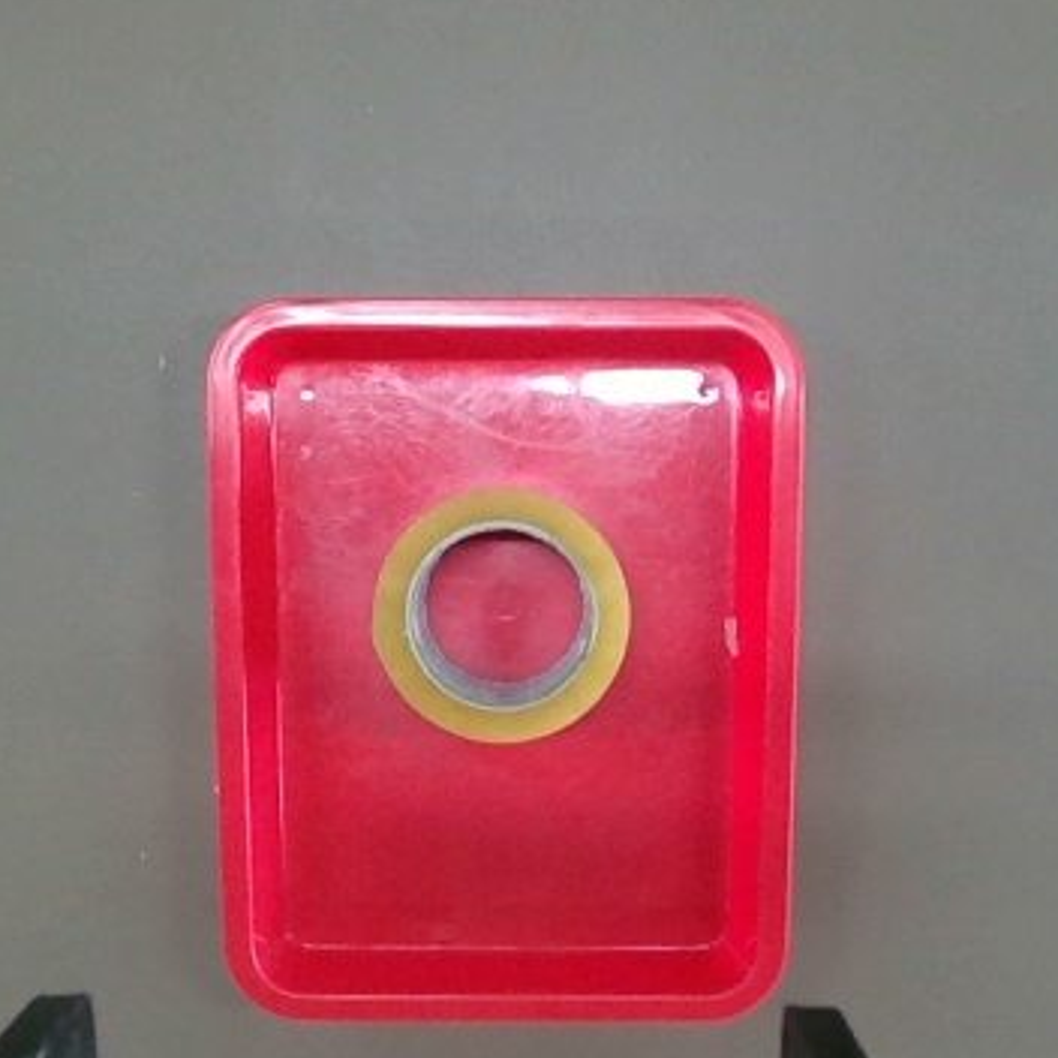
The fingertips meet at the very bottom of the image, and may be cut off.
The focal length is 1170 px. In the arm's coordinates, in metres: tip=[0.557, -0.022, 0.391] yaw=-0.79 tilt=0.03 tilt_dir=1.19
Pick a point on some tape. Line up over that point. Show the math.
Tape: at (494, 710)
Where the gripper would land: (506, 663)
Error right in the picture: about -0.004 m
Error up in the picture: about -0.014 m
Picture right, in the arm's axes = (cos(yaw), sin(yaw)) = (cos(-0.79), sin(-0.79)) = (0.704, -0.710)
Picture up, in the arm's axes = (-sin(yaw), cos(yaw)) = (0.710, 0.704)
Move = error right * picture right + error up * picture up = -0.004 * (0.704, -0.710) + (-0.014) * (0.710, 0.704) = (-0.013, -0.007) m
New position = tip + move = (0.557, -0.022) + (-0.013, -0.007) = (0.544, -0.029) m
Distance to move = sqrt((-0.013)^2 + (-0.007)^2) = 0.015 m
Lined up before moving (within 0.02 m)? 0.015 < 0.02, so yes
